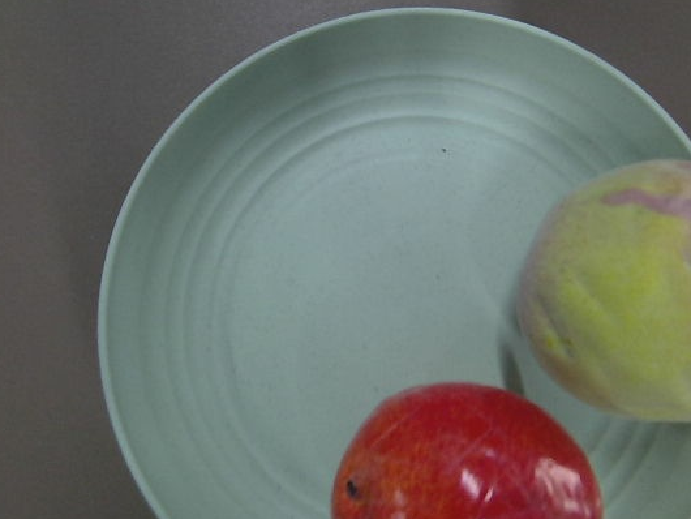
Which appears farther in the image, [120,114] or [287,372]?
[120,114]

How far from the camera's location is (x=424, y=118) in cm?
24.5

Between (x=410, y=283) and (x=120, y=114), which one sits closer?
(x=410, y=283)

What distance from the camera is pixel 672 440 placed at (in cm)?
21.2

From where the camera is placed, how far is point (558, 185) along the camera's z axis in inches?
9.32

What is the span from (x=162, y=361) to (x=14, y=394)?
6.8cm

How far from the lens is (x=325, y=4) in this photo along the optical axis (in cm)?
26.5

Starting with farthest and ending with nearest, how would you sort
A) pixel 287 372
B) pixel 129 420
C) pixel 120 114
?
pixel 120 114 → pixel 287 372 → pixel 129 420

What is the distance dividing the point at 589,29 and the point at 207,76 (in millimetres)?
164

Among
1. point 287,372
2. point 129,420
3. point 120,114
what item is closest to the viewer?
point 129,420

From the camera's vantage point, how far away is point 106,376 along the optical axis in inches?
8.44

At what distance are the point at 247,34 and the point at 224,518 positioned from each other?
0.195 meters

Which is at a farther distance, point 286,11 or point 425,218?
point 286,11

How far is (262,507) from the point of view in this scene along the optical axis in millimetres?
221

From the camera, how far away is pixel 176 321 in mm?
231

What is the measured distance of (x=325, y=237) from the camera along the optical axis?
0.241 m

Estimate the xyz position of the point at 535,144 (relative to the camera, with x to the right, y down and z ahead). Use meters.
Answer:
(0.076, -0.046, 0.239)

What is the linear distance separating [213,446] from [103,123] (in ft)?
0.462

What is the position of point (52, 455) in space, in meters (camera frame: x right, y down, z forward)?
(-0.116, 0.078, 0.239)

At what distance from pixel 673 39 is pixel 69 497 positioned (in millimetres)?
312

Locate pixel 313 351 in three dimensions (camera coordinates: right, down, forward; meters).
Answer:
(-0.012, 0.036, 0.235)

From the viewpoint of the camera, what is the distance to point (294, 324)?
9.33 inches

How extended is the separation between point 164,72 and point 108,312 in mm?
106
